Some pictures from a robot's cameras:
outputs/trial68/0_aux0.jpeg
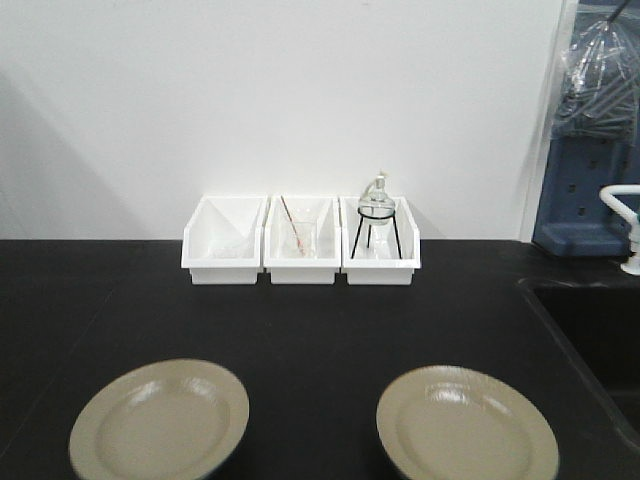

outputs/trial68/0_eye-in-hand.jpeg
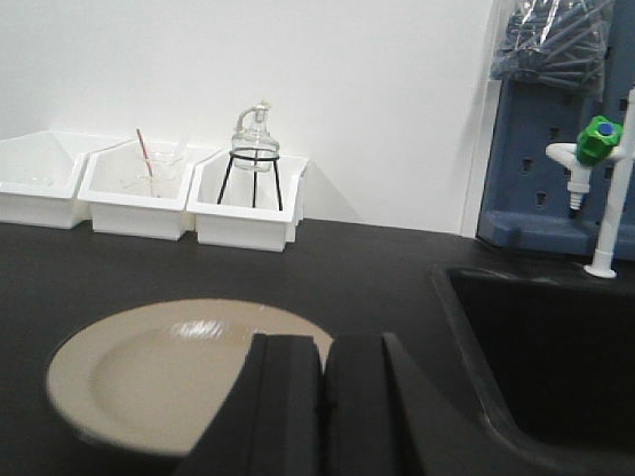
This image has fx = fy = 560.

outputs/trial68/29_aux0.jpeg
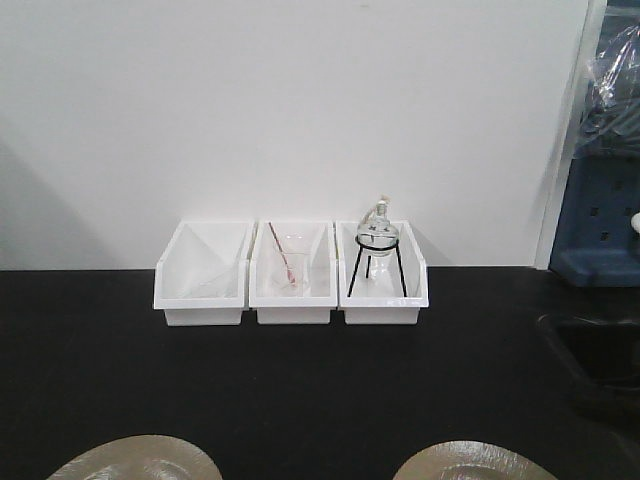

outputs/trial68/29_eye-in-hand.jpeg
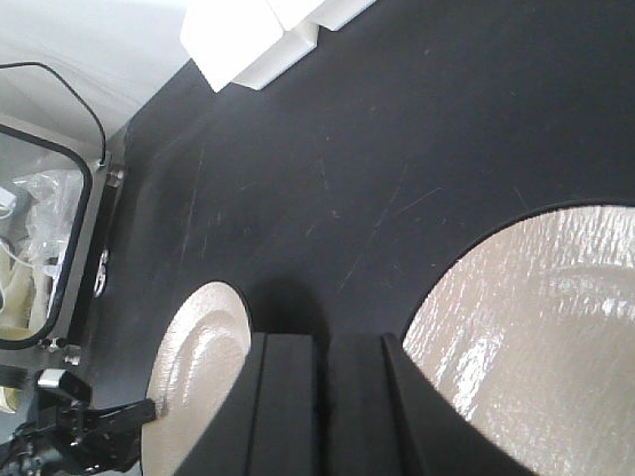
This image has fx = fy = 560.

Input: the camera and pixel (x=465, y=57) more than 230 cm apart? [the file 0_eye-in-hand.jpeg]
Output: no
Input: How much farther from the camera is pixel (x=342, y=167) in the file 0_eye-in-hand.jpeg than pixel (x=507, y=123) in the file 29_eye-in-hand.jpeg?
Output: 64.5 cm
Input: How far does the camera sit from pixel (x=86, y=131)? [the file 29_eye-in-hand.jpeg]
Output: 120.4 cm
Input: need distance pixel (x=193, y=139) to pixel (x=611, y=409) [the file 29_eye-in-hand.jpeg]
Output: 73.8 cm
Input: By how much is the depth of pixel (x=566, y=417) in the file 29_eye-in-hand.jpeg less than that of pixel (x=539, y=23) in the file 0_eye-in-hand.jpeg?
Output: 59.4 cm
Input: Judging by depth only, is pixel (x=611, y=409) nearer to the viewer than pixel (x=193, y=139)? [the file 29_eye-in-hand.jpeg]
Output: yes
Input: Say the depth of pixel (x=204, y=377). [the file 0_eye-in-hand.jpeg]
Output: 44.8 cm
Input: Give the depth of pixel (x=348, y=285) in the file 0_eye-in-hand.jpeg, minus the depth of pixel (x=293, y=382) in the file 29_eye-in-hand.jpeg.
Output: 64.6 cm
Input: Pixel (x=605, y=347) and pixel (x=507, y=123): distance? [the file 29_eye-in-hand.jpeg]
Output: 17.8 cm
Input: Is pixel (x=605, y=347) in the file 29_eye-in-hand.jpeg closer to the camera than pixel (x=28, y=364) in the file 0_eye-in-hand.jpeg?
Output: yes
